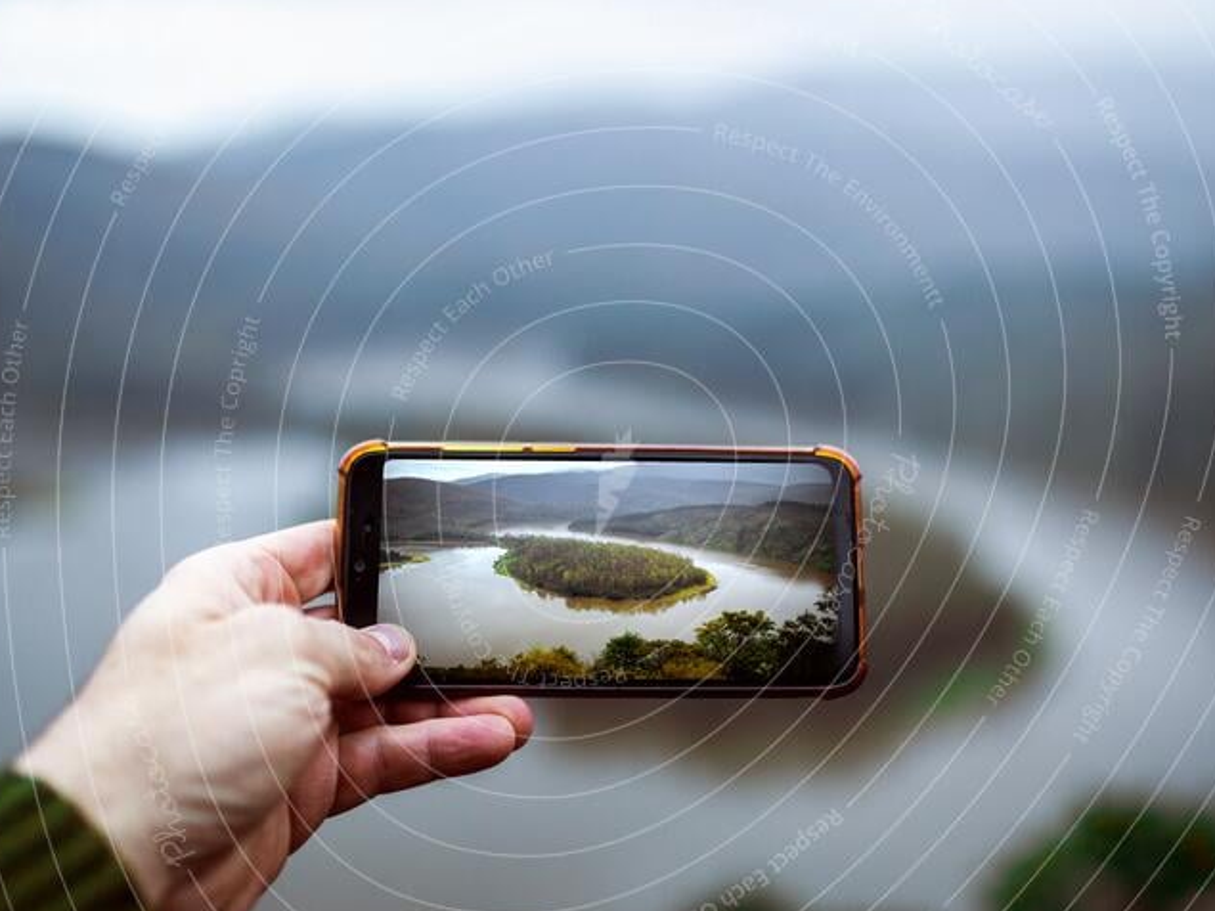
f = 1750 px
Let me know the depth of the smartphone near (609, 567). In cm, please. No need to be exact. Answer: 51 cm
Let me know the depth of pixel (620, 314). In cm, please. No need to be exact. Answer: 54 cm
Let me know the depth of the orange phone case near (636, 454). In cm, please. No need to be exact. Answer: 53 cm
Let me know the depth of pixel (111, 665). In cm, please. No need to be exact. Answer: 54 cm
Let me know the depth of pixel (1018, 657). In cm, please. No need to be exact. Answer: 54 cm
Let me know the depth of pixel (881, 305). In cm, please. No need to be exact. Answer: 54 cm
